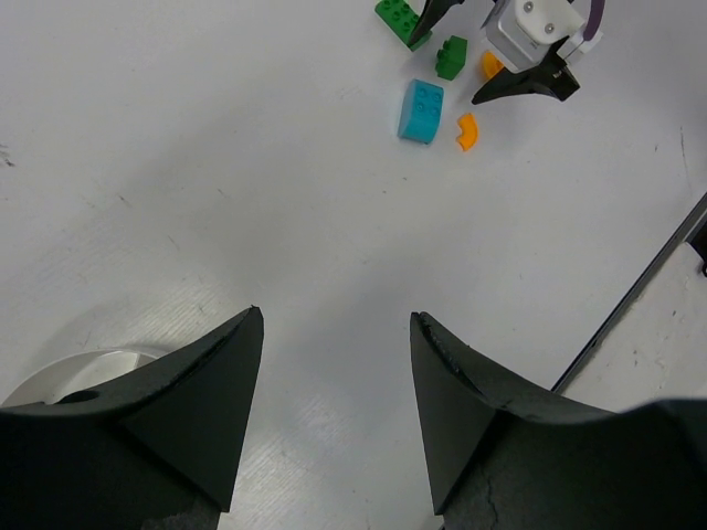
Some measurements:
how long the cyan lego in real life
Answer: 0.059 metres
please estimate depth for the cyan lego
Answer: 0.435 metres
